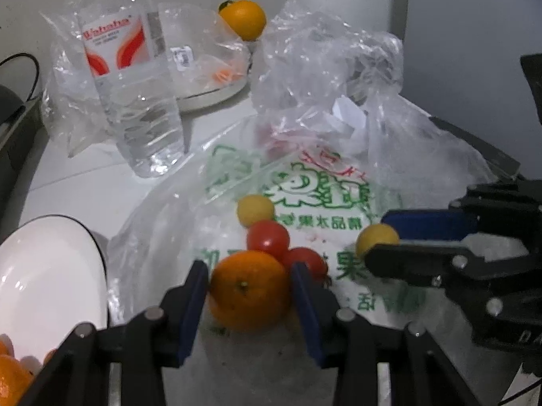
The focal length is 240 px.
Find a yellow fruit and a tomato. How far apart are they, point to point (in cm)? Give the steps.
Yellow fruit: at (378, 233), depth ≈ 11.6 cm
Tomato: at (267, 236), depth ≈ 14.3 cm
Gap in the image plane ≈ 5.8 cm
Depth gap = 14.3 - 11.6 = 2.7 cm
Total distance = √(gap in the image plane² + depth gap²) = √(5.8² + 2.7²) = 6.4 cm
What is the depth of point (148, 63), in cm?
14.9
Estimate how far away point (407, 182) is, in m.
0.186
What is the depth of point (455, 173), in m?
0.157
